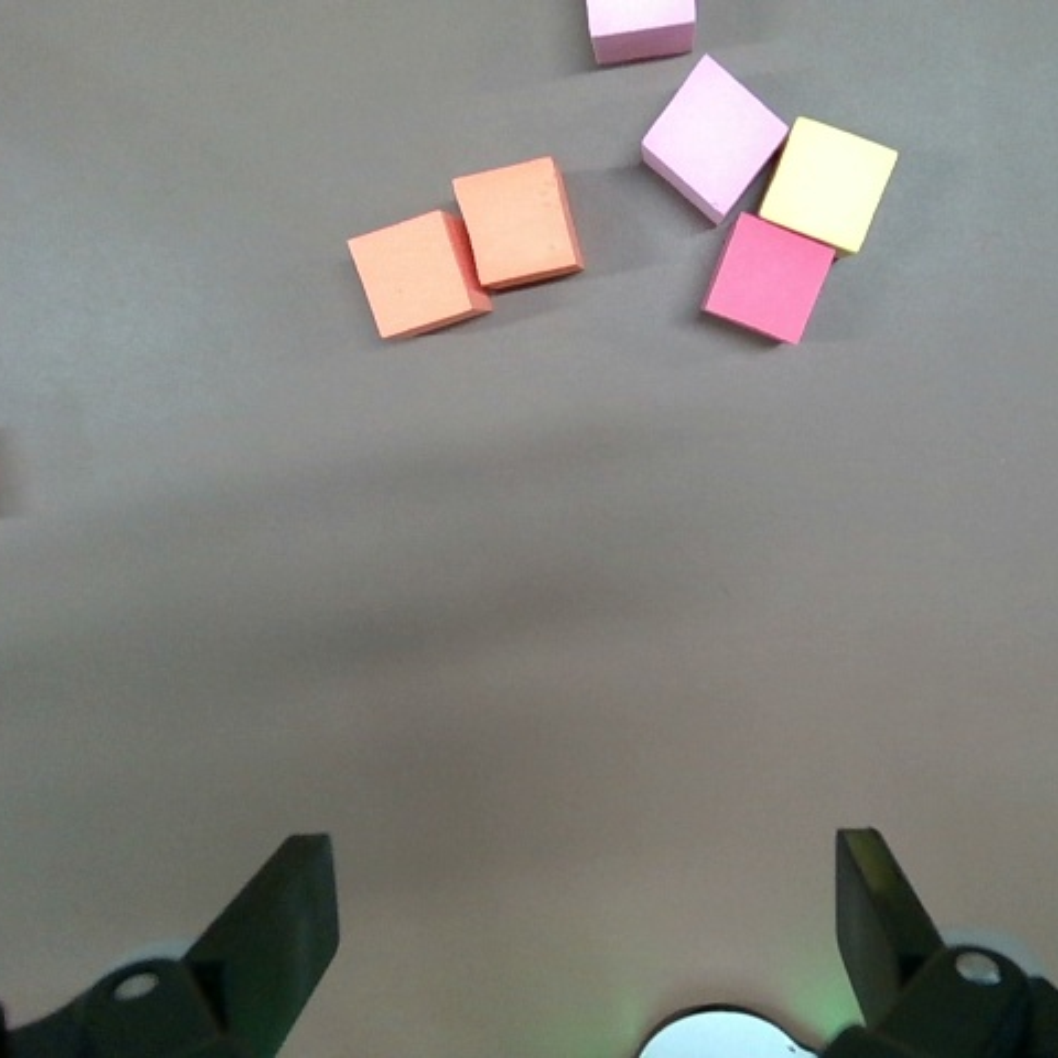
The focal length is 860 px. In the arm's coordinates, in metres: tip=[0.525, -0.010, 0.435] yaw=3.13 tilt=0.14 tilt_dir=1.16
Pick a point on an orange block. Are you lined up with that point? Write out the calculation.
Orange block: pixel (415, 270)
Where the gripper would land: (656, 463)
Offset right in the image: about -0.141 m
Offset up in the image: about 0.126 m
Image right, in the arm's axes = (cos(yaw), sin(yaw)) = (cos(3.13), sin(3.13)) = (-1.000, 0.012)
Image up, in the arm's axes = (-sin(yaw), cos(yaw)) = (-0.012, -1.000)
Move = offset right * image right + offset up * image up = -0.141 * (-1.000, 0.012) + 0.126 * (-0.012, -1.000) = (0.139, -0.128) m
New position = tip + move = (0.525, -0.010) + (0.139, -0.128) = (0.664, -0.138) m
Distance to move = sqrt(0.139^2 + (-0.128)^2) = 0.189 m
Lined up (within 0.02 m)? 0.189 >= 0.02, so no
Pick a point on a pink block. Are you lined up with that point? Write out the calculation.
Pink block: pixel (774, 270)
Where the gripper would land: (656, 463)
Offset right in the image: about 0.072 m
Offset up in the image: about 0.124 m
Image right, in the arm's axes = (cos(yaw), sin(yaw)) = (cos(3.13), sin(3.13)) = (-1.000, 0.012)
Image up, in the arm's axes = (-sin(yaw), cos(yaw)) = (-0.012, -1.000)
Move = offset right * image right + offset up * image up = 0.072 * (-1.000, 0.012) + 0.124 * (-0.012, -1.000) = (-0.073, -0.123) m
New position = tip + move = (0.525, -0.010) + (-0.073, -0.123) = (0.452, -0.133) m
Distance to move = sqrt((-0.073)^2 + (-0.123)^2) = 0.143 m
Lined up (within 0.02 m)? 0.143 >= 0.02, so no
